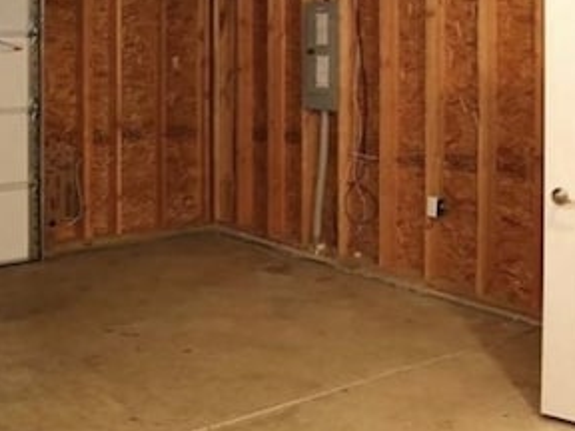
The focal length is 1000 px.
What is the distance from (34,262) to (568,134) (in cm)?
421

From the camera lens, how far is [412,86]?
6236mm

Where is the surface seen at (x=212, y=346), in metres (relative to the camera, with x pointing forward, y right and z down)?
(4.98, -0.37, 0.65)

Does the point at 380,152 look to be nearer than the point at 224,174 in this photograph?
Yes

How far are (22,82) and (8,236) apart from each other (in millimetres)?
1054

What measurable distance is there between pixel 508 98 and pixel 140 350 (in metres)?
2.45

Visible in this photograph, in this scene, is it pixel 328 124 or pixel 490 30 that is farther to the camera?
pixel 328 124

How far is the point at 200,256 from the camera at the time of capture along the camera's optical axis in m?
7.05

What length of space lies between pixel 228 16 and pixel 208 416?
4363mm

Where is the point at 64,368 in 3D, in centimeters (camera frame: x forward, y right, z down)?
(462, -103, 70)

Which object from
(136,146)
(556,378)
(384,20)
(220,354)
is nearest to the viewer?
(556,378)

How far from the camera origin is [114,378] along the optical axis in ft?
14.7

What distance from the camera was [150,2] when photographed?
7403 millimetres

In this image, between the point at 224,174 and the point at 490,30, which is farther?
the point at 224,174

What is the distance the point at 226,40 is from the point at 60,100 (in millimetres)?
1417

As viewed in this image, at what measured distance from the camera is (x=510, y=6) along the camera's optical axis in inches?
218

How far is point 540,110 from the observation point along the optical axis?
5.44 metres

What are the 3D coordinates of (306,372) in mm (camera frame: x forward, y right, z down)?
(4581, 85, 712)

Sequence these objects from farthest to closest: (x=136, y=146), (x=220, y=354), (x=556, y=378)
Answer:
(x=136, y=146) → (x=220, y=354) → (x=556, y=378)

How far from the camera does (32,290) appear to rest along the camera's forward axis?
20.0 ft

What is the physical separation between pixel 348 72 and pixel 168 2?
1.72m

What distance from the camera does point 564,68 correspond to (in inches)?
150

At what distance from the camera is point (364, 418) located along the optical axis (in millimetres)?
4008
